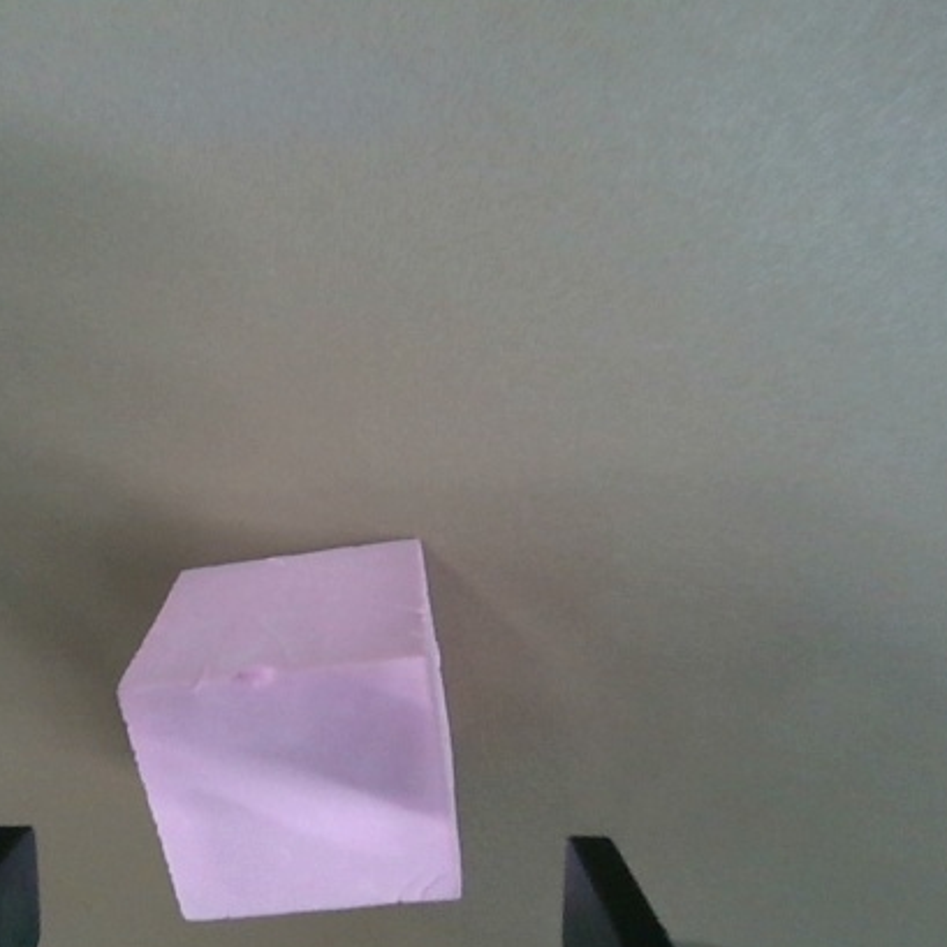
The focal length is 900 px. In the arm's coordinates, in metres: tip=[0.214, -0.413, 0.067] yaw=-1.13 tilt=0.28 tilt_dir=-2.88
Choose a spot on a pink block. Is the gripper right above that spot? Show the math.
Pink block: pixel (295, 728)
Going straight down, the gripper lands at: (310, 827)
Offset right in the image: about -0.001 m
Offset up in the image: about 0.023 m
Image right, in the arm's axes = (cos(yaw), sin(yaw)) = (cos(-1.13), sin(-1.13)) = (0.427, -0.904)
Image up, in the arm's axes = (-sin(yaw), cos(yaw)) = (0.904, 0.427)
Move = offset right * image right + offset up * image up = -0.001 * (0.427, -0.904) + 0.023 * (0.904, 0.427) = (0.020, 0.011) m
Goal = tip + move = (0.214, -0.413) + (0.020, 0.011) = (0.234, -0.402) m
Distance to move = sqrt(0.020^2 + 0.011^2) = 0.023 m
Lined up (within 0.02 m)? 0.023 >= 0.02, so no
